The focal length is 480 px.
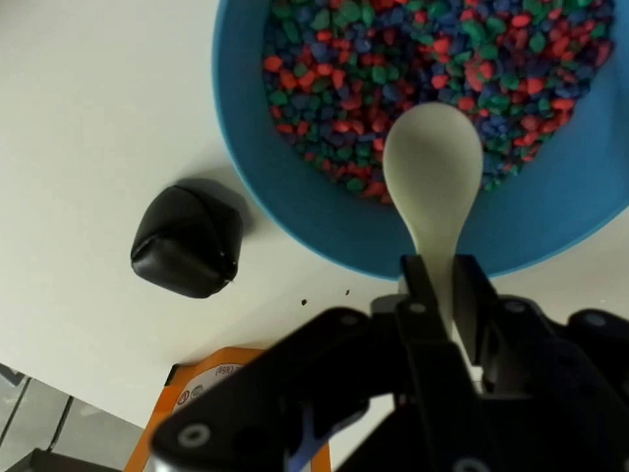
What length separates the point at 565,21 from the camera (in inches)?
7.03

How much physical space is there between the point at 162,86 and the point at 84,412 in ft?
5.873

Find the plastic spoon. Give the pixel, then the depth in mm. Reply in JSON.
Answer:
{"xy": [434, 166], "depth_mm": 164}

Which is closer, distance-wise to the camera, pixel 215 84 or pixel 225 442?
pixel 225 442

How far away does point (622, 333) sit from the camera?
110 mm

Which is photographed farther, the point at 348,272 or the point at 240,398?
the point at 348,272

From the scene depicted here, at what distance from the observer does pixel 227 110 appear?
7.02 inches

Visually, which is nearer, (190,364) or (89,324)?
(89,324)

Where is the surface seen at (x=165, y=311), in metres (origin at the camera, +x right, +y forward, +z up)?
(-0.104, 0.346, -0.053)

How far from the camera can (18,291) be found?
341 millimetres

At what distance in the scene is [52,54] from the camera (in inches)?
9.25

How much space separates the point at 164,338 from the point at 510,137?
279mm

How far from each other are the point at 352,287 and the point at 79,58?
19.8cm

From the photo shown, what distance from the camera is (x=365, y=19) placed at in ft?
0.604

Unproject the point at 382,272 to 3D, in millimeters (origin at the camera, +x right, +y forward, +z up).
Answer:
(32, 224, -17)

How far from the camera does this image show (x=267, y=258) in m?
0.307

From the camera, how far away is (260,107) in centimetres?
19.8

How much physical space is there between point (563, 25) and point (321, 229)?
128mm
